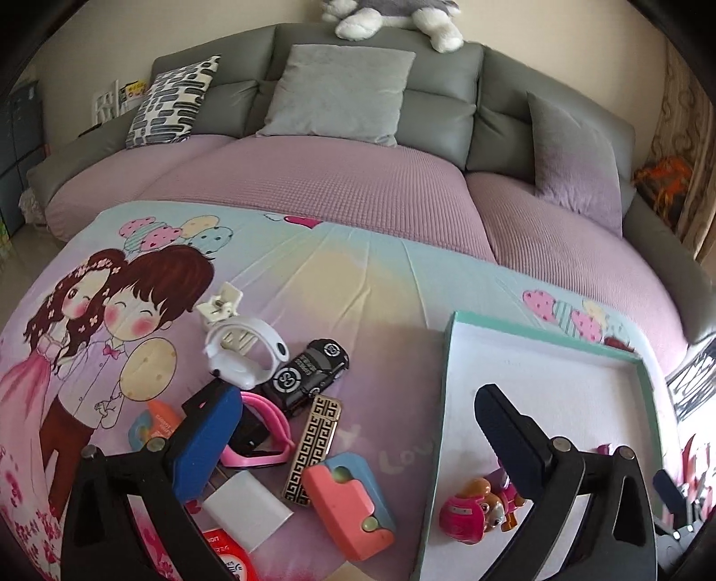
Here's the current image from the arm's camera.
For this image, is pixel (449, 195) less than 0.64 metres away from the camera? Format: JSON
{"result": true}

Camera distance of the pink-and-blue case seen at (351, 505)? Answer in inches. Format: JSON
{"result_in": 5.0}

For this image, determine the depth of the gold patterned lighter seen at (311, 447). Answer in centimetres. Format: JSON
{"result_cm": 16.2}

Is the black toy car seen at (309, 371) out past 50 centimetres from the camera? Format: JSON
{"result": false}

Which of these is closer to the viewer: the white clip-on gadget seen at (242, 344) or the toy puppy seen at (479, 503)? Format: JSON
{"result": "toy puppy"}

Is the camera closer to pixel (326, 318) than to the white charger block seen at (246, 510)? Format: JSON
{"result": false}

